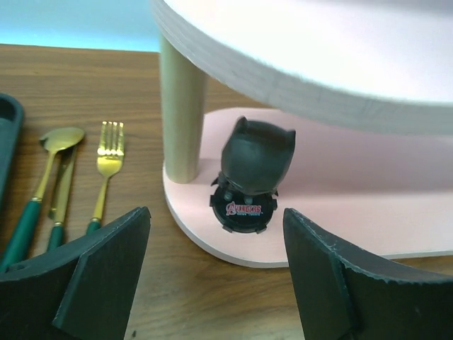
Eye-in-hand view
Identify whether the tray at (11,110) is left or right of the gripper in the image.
Left.
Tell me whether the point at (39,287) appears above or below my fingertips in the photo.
Below.
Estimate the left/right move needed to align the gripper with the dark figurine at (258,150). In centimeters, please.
Right: 2.5 centimeters.
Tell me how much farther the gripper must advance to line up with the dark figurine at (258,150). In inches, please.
1.5 inches.
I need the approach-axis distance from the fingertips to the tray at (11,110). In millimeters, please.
157 millimeters.
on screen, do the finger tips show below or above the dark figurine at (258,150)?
Below.
